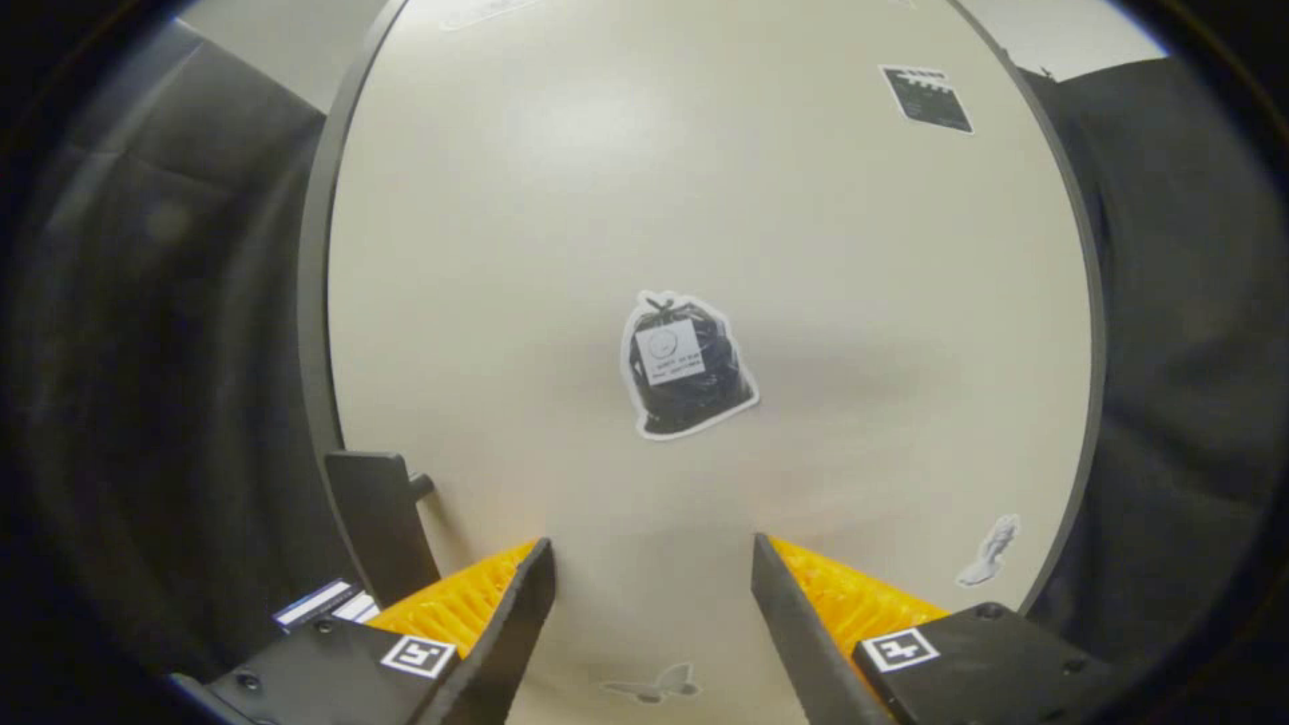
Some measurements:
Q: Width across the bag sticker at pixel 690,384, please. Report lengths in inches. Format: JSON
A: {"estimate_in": 1.6}
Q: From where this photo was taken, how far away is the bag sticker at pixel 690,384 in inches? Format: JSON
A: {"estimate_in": 5.8}
